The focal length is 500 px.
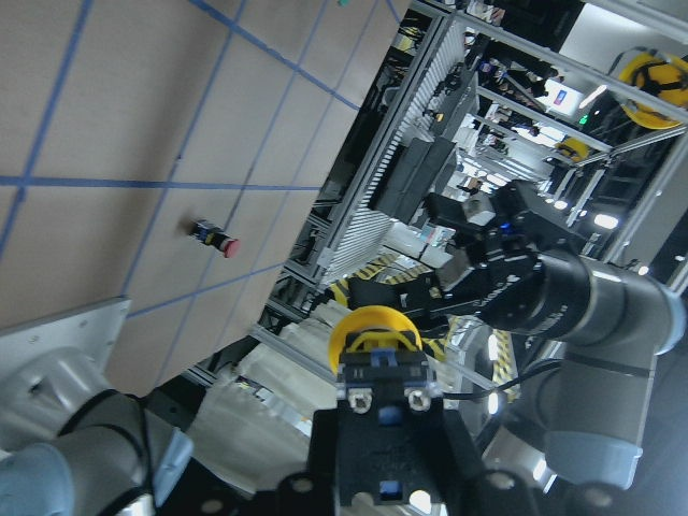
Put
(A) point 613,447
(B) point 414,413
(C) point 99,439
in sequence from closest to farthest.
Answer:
(B) point 414,413 → (A) point 613,447 → (C) point 99,439

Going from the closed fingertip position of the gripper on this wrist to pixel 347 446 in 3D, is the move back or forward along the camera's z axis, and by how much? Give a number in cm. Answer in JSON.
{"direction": "back", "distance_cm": 2.4}

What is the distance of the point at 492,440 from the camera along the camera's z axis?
57.8cm

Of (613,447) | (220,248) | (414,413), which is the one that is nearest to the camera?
(414,413)

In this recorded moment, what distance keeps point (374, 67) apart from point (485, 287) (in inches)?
42.69

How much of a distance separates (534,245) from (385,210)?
1.804 m

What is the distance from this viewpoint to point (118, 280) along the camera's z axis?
744 mm

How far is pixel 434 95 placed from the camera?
2208mm

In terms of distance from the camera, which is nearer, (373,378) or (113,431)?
(373,378)

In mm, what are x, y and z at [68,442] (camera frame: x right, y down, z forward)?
(-295, 193, 525)

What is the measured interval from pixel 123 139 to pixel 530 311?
0.503 meters

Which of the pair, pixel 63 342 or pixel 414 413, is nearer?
pixel 414 413

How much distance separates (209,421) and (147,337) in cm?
149.3

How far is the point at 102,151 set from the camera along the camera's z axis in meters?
0.579

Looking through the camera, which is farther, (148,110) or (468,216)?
(148,110)

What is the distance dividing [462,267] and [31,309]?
0.536m

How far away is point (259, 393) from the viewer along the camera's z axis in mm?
2408

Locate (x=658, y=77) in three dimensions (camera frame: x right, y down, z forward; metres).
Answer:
(1.097, -0.642, 1.749)

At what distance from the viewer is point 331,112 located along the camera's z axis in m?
1.183

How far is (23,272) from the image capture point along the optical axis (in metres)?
0.564

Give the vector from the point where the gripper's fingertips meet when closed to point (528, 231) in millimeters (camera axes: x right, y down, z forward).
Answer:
(109, -77, 175)

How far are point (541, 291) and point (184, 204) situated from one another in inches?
23.96

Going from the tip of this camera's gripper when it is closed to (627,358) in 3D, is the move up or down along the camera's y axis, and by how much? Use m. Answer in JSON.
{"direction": "down", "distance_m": 0.028}

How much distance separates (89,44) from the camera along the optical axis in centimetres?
49.0

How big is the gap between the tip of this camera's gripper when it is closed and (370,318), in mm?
50

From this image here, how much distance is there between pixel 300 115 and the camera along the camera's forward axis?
1.033 m

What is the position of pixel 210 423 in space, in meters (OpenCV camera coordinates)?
(-0.621, 0.740, 2.264)
